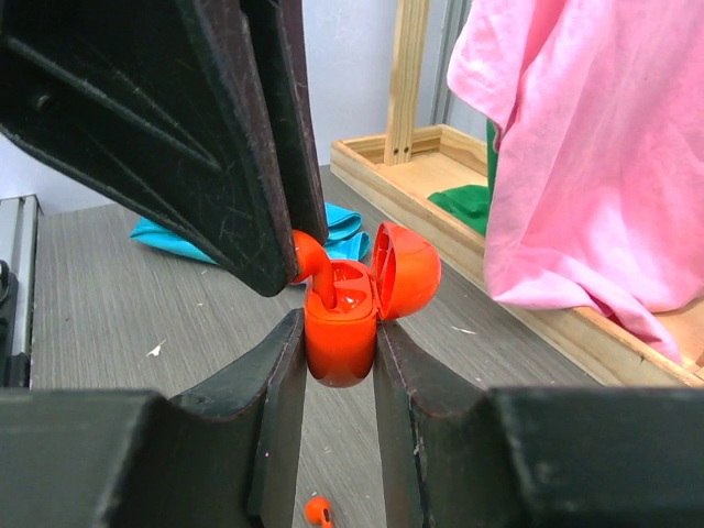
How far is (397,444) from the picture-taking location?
0.241ft

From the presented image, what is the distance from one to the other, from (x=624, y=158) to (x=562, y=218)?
0.07m

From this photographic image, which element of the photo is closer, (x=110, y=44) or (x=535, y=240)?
(x=110, y=44)

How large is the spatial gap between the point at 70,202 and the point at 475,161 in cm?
64.6

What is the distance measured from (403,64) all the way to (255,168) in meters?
0.62

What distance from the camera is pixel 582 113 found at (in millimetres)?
340

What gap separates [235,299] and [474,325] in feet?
0.81

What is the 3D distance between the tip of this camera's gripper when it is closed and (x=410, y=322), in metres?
0.29

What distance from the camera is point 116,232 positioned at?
0.55 meters

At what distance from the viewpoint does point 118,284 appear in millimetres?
465

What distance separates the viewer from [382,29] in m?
0.71

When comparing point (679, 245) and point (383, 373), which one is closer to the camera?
point (383, 373)

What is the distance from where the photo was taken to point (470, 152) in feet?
2.43

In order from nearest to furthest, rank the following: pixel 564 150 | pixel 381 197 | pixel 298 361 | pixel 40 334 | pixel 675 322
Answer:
pixel 298 361, pixel 564 150, pixel 40 334, pixel 675 322, pixel 381 197

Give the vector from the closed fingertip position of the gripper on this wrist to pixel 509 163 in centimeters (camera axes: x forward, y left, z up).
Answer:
(15.6, -11.8, 9.3)

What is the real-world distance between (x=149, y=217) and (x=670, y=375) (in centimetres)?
37.6

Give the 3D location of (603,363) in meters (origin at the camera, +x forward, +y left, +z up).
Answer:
(0.369, -0.222, -0.082)

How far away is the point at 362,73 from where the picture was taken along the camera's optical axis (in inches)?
28.88

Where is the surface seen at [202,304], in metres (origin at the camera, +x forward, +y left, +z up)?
(0.445, 0.148, -0.036)

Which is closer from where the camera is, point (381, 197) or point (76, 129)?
point (76, 129)

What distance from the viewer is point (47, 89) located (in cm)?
9.8

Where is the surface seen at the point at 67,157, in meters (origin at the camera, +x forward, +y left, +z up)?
(0.102, 0.066, 0.026)

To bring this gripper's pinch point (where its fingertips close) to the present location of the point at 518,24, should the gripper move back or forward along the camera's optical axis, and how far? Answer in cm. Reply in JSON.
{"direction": "forward", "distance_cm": 10.9}

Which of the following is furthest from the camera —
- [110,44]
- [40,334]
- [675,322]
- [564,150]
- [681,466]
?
[675,322]

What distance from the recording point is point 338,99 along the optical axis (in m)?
0.74

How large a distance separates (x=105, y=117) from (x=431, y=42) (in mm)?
770

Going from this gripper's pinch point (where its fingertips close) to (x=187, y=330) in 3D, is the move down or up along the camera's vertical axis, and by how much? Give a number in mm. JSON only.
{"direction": "down", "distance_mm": 41}
